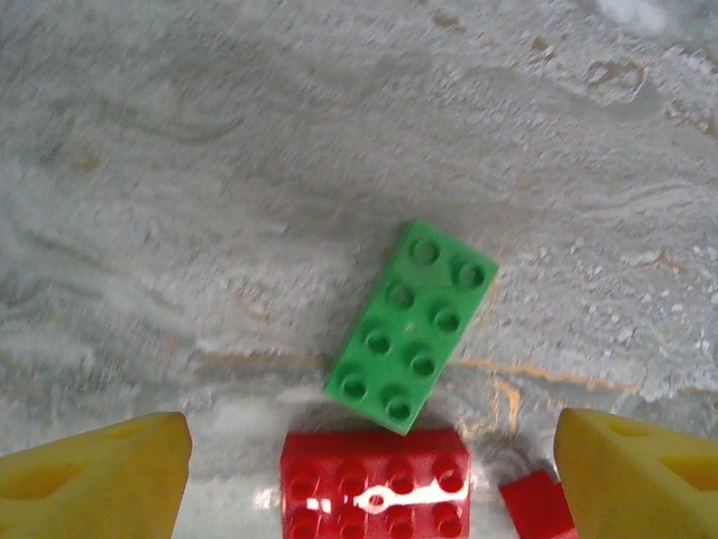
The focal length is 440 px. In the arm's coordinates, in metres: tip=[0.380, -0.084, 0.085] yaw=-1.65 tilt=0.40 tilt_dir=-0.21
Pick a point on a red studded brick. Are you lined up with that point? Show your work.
Red studded brick: pixel (374, 494)
Spot straight below the gripper: (362, 372)
Gap right in the picture ≈ 0.003 m
Gap up in the picture ≈ -0.042 m
Picture right, in the arm's axes = (cos(yaw), sin(yaw)) = (cos(-1.65), sin(-1.65)) = (-0.079, -0.997)
Picture up, in the arm's axes = (-sin(yaw), cos(yaw)) = (0.997, -0.079)
Move = gap right × picture right + gap up × picture up = 0.003 × (-0.079, -0.997) + (-0.042) × (0.997, -0.079) = (-0.042, 0.000) m
Target = tip + move = (0.380, -0.084) + (-0.042, 0.000) = (0.338, -0.084) m
Length of the move = √((-0.042)² + 0.000²) = 0.042 m
Lined up (within 0.02 m)? 0.042 ≥ 0.02, so no
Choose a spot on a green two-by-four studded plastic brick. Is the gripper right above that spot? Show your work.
Green two-by-four studded plastic brick: pixel (412, 326)
Spot straight below the gripper: (362, 372)
Gap right in the picture ≈ 0.016 m
Gap up in the picture ≈ 0.015 m
Picture right, in the arm's axes = (cos(yaw), sin(yaw)) = (cos(-1.65), sin(-1.65)) = (-0.079, -0.997)
Picture up, in the arm's axes = (-sin(yaw), cos(yaw)) = (0.997, -0.079)
Move = gap right × picture right + gap up × picture up = 0.016 × (-0.079, -0.997) + 0.015 × (0.997, -0.079) = (0.014, -0.017) m
Target = tip + move = (0.380, -0.084) + (0.014, -0.017) = (0.394, -0.101) m
Length of the move = √(0.014² + (-0.017)²) = 0.022 m
Lined up (within 0.02 m)? 0.022 ≥ 0.02, so no
